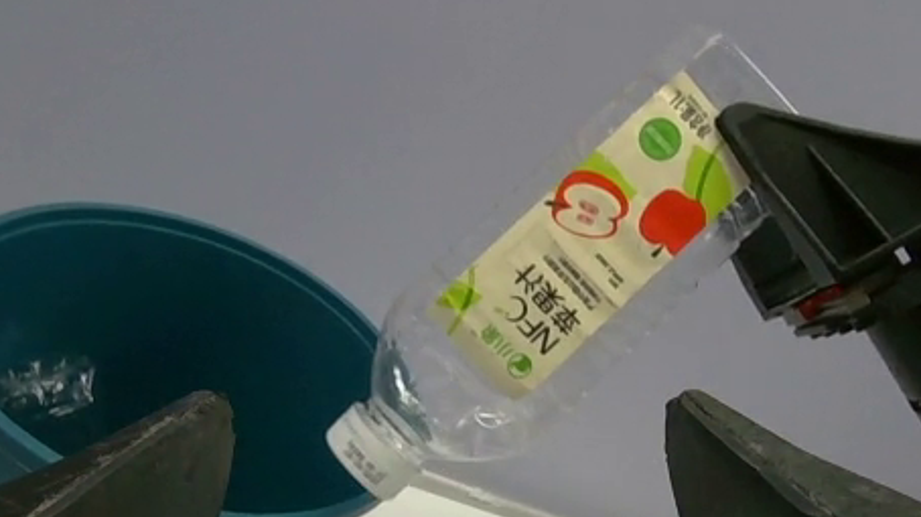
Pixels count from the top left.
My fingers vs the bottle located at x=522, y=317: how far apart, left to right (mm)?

right 22

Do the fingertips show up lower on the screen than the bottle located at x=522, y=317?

yes

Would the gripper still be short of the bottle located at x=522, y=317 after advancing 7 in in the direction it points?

no

